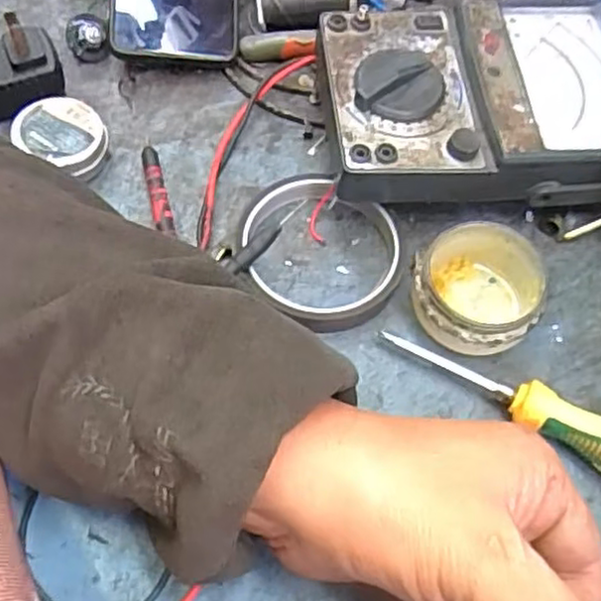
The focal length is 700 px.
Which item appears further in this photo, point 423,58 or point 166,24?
point 166,24

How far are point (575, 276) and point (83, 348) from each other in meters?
0.261

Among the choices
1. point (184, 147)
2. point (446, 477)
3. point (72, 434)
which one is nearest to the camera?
point (446, 477)

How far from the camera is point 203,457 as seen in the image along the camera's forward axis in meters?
0.225

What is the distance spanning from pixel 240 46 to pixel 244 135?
0.064 m

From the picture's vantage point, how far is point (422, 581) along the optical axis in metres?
0.222

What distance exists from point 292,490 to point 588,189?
0.238 meters

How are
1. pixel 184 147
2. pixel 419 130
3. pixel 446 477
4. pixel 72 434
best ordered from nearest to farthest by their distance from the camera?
pixel 446 477 → pixel 72 434 → pixel 419 130 → pixel 184 147

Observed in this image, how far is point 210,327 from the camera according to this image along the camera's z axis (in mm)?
251

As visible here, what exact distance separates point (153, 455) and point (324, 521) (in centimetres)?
6.2

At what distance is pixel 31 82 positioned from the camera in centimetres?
39.6

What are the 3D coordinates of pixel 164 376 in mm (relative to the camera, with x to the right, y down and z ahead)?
(-47, 26, 240)

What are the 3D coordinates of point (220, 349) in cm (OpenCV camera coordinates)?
(-2.8, 1.8, 24.9)

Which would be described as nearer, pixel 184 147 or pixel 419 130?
pixel 419 130

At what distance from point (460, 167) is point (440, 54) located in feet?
0.247

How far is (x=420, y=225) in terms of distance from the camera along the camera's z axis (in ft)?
1.289

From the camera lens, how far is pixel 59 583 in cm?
29.6

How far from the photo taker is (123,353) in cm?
25.2

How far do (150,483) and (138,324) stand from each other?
57mm

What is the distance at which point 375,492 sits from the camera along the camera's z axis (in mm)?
227

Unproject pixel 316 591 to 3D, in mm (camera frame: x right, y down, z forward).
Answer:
(7, 124, 298)

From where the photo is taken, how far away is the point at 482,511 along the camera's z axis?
229 mm

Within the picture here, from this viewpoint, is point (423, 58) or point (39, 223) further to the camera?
point (423, 58)
